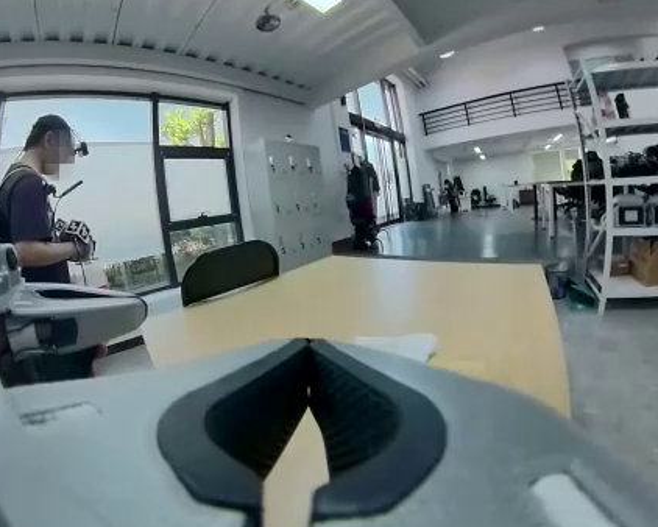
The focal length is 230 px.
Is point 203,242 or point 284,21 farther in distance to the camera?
point 203,242

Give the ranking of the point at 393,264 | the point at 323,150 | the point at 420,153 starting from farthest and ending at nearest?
the point at 420,153 → the point at 323,150 → the point at 393,264

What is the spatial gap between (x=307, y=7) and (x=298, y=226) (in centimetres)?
207.2

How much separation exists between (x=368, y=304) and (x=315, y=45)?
251.7 centimetres

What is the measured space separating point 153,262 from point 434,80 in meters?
5.579

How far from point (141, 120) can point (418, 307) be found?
273.3 cm

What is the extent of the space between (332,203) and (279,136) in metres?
1.258

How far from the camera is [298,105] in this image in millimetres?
2699

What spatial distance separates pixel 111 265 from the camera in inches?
66.99

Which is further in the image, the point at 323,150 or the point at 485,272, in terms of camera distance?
the point at 323,150

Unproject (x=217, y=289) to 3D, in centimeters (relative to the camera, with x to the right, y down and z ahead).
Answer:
(-39.1, 10.0, 79.1)

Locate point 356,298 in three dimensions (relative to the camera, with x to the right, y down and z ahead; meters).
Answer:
(0.083, 0.108, 0.731)

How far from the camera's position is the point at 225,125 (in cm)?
226.4

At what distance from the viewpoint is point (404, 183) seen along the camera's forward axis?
178.91 inches

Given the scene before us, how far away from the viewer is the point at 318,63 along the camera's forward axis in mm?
2068

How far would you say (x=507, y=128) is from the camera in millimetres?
3182

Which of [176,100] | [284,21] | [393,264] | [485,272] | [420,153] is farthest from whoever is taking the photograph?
[420,153]

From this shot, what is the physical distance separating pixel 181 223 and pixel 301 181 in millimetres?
1349

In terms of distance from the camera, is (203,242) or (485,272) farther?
(203,242)

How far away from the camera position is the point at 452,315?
0.534 m

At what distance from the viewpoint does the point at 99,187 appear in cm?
150.2

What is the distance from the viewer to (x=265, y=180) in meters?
2.111

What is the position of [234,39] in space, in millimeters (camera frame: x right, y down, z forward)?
(-832, -1974, 1428)
